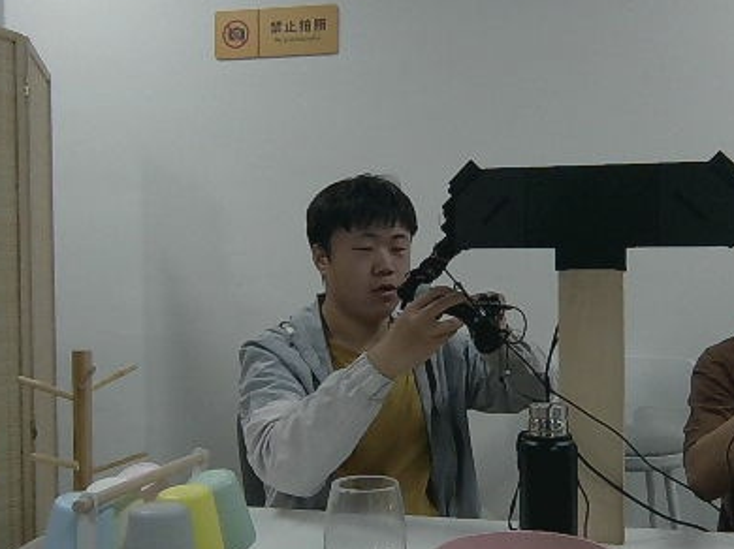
How far away does point x=595, y=196 sit from the point where this was shot?
[a] 1.2m [b] 0.7m
=> a
How far off is point x=40, y=224 from whoever took this picture?
[a] 1.0m [b] 2.2m [c] 0.5m
=> b
What's the front-to-back distance from point x=392, y=371 to point x=665, y=46, relative to the camera?
[a] 4.4m [b] 8.7m [c] 2.3m [d] 1.2m
=> d
closer to camera: point x=663, y=104 or point x=595, y=267?
[a] point x=663, y=104 [b] point x=595, y=267
=> b
